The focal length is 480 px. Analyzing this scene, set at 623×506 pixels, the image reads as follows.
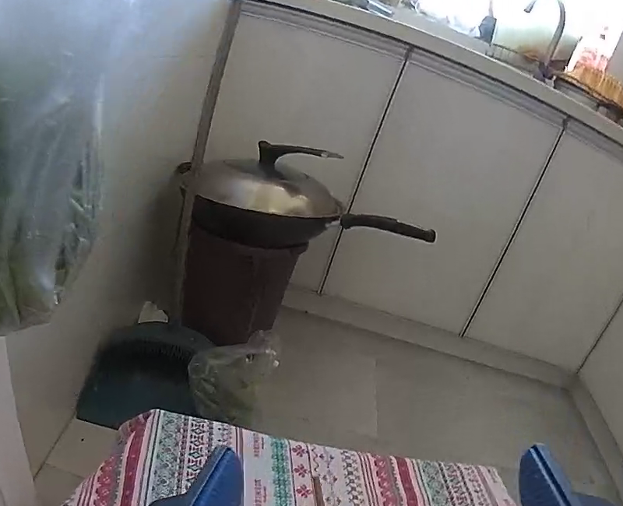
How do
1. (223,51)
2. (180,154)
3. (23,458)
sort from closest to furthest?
(23,458), (223,51), (180,154)

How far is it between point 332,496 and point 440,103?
856 millimetres

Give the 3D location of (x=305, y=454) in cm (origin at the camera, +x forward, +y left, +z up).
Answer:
(50.5, 1.1, -22.3)

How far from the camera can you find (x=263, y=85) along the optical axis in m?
1.036

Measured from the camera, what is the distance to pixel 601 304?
3.768 feet

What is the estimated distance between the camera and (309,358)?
1.126 metres

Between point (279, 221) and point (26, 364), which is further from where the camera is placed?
point (279, 221)

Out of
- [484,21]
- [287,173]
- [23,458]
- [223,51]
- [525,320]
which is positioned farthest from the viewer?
[484,21]

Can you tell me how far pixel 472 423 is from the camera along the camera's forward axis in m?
1.052

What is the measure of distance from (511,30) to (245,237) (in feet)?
3.388

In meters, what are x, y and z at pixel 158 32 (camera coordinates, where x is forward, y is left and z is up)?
(0.681, 0.250, 0.355)

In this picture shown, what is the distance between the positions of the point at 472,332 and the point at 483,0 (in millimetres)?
1117

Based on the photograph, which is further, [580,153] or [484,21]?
[484,21]

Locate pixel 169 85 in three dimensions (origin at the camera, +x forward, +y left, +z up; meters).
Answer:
(0.817, 0.264, 0.311)

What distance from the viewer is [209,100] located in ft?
2.330

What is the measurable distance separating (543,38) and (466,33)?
28.3cm

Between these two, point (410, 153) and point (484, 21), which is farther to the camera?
point (484, 21)

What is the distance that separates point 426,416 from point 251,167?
2.199ft

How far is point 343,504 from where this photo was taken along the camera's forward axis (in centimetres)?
45.0

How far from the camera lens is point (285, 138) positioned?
3.543 ft

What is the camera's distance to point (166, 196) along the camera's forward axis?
102.2cm

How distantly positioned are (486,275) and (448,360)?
0.918 ft

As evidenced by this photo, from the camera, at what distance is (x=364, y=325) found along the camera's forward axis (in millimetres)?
1263
